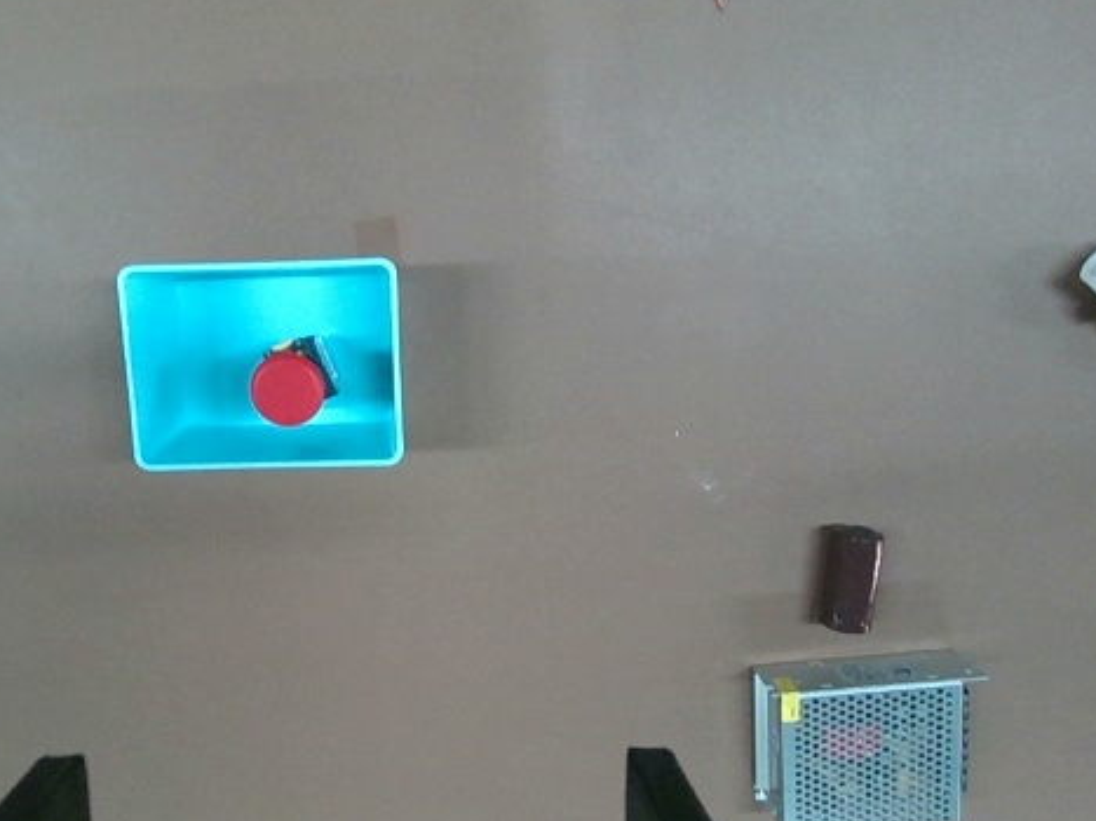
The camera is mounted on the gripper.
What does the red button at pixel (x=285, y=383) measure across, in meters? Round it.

It's about 0.04 m across.

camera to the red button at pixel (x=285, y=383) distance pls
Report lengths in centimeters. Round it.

Looks like 47 cm.

